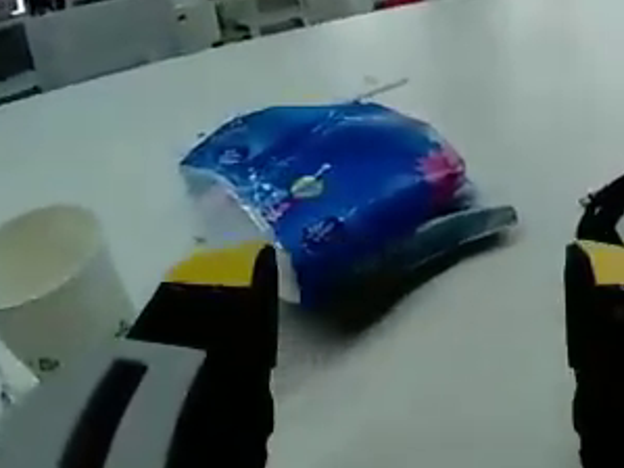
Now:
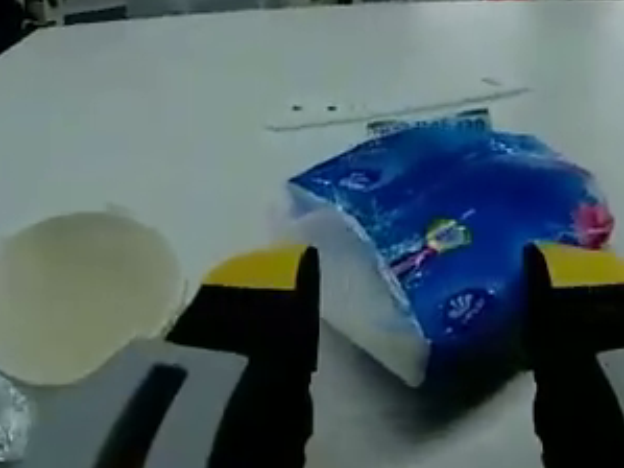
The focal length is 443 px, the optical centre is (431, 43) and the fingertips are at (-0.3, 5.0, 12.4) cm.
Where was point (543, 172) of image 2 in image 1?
[386, 130]
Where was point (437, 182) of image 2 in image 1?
[297, 149]
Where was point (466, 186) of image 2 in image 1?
[321, 149]
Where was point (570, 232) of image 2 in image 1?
[420, 176]
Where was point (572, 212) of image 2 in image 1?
[420, 158]
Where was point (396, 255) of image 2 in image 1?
[266, 207]
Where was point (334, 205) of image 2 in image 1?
[214, 176]
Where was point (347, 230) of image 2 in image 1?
[227, 191]
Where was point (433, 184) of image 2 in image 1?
[293, 151]
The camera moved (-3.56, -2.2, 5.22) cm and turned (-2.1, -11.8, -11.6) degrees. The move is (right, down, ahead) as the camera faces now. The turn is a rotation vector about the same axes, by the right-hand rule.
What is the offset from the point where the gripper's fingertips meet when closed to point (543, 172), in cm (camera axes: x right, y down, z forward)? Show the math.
Match in image 1: (386, 130)
Lens distortion: too large to triangulate
Depth ~ 19.8 cm
Right of the camera ~ 5.3 cm
Down from the camera ~ 6.0 cm
From the fingertips = (right, down, depth) - fingertips = (5.3, 6.0, 19.8) - (-0.3, 5.0, 12.4) = (5.6, 1.0, 7.4) cm
Would the fingertips close on that exact spot? no
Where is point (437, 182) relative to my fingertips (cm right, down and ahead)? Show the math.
Match in image 1: (297, 149)
Lens distortion: small
With the camera's turn undone = (297, 149) rotated by (2.1, 11.8, 11.6) degrees = (376, 109)
Disparity in y = 109 - 182 = -73 px
Pixels from centre = 109 - 43 = 66 px
Depth = (focal length * move down - pixels from centre * move ahead) / disparity = (443 * (-2.2) - 66 * 5.22) / (-73) = (-974.6 - 344.52) / (-73) = -1319.12 / (-73) = 18.1 cm
Right of the camera ~ 0.3 cm
Down from the camera ~ 5.9 cm
From the fingertips = (right, down, depth) - fingertips = (0.3, 5.9, 18.1) - (-0.3, 5.0, 12.4) = (0.6, 0.9, 5.7) cm
Would the fingertips close on that exact spot? no
